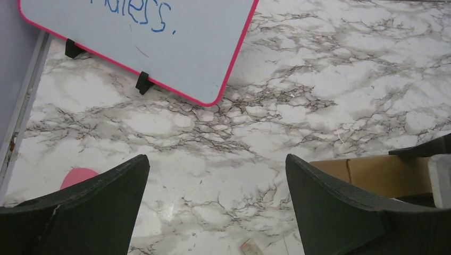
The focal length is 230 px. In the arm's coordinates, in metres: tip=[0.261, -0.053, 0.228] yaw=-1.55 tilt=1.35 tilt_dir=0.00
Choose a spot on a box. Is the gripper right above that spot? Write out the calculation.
Box: pixel (372, 172)
Going straight down, the gripper lands at: (207, 209)
Gap right in the picture ~ 0.207 m
Gap up in the picture ~ 0.033 m
Picture right, in the arm's axes = (cos(yaw), sin(yaw)) = (cos(-1.55), sin(-1.55)) = (0.021, -1.000)
Picture up, in the arm's axes = (-sin(yaw), cos(yaw)) = (1.000, 0.021)
Move = gap right * picture right + gap up * picture up = 0.207 * (0.021, -1.000) + 0.033 * (1.000, 0.021) = (0.037, -0.206) m
Goal = tip + move = (0.261, -0.053) + (0.037, -0.206) = (0.298, -0.259) m
Distance to move = sqrt(0.037**2 + (-0.206)**2) = 0.209 m
Lined up (within 0.02 m)? 0.209 >= 0.02, so no
